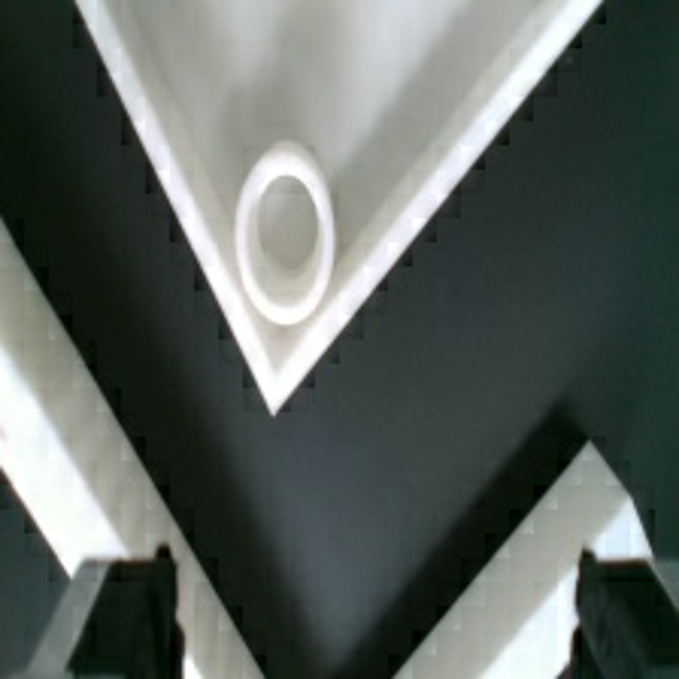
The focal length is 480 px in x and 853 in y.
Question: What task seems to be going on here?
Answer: It looks like something is being picked up from or placed into a container, though the exact task isn't clear.

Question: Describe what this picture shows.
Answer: A round, hollow white object sits in the corner of a white tray on a dark surface, with pale bar-like shapes at the lower left and lower right.

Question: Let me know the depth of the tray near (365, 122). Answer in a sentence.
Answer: The tray near (365, 122) has a depth from the camera of 18 centimetres.

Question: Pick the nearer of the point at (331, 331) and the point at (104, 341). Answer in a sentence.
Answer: Of the point at (331, 331) and the point at (104, 341), the camera is closer to the point at (331, 331).

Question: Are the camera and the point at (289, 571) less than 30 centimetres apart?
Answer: yes

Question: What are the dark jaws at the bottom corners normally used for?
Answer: They are normally used for gripping and holding things.

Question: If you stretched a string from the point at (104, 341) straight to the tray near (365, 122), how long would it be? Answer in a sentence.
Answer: The real-world distance between the point at (104, 341) and the tray near (365, 122) is approximately 11 centimetres.

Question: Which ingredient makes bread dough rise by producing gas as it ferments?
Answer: Yeast

